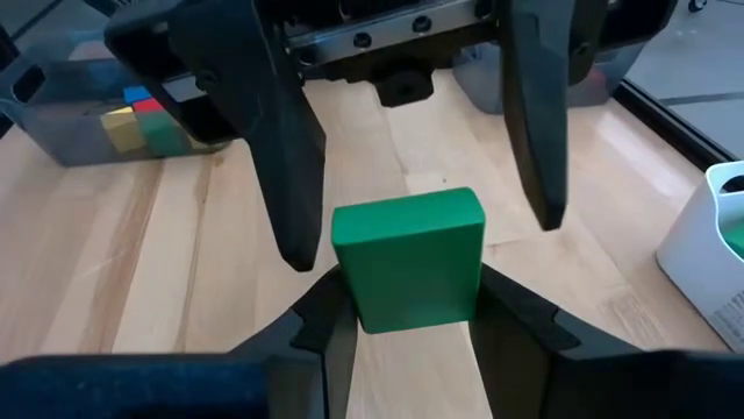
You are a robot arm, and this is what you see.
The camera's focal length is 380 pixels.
narrower than 7.4 cm, the green block seen at x=407, y=239?
yep
From the camera's point of view, is the blue block seen at x=135, y=97 or the green block seen at x=407, y=239 farther away?
the blue block
How distant is the green block seen at x=407, y=239 from the blue block seen at x=135, y=97 (centimetres)?
43.4 cm
